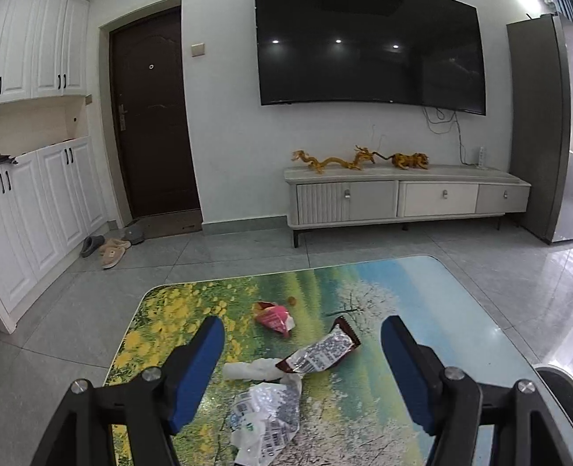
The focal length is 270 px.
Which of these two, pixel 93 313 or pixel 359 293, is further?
pixel 93 313

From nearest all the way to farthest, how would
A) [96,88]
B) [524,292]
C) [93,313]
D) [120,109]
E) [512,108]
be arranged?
[524,292] → [93,313] → [512,108] → [96,88] → [120,109]

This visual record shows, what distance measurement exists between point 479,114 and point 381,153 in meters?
0.838

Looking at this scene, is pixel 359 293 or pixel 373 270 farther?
pixel 373 270

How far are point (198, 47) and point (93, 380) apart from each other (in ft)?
6.051

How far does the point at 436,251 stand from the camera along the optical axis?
139.5 cm

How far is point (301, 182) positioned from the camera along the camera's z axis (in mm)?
1411

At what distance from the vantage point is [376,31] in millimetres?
1248

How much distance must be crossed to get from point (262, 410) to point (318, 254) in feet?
4.237

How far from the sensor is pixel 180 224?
6.904 feet

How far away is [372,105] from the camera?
150.9 cm

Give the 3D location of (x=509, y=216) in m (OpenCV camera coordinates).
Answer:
(1.836, -0.168, 1.686)

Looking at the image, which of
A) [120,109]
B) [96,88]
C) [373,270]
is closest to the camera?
[373,270]

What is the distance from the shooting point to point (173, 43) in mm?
1796

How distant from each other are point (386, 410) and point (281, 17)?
5.773ft

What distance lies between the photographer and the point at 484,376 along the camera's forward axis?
0.231 metres

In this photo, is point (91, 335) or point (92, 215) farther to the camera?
point (92, 215)

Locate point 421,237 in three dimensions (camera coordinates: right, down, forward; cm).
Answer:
(83.9, 2.2, 155.0)

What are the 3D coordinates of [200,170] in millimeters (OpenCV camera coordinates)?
(-566, -409, 1690)

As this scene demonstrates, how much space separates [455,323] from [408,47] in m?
1.691

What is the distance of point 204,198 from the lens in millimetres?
1773

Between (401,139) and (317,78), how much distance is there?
67.2cm

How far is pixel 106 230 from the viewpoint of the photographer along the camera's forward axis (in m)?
2.178
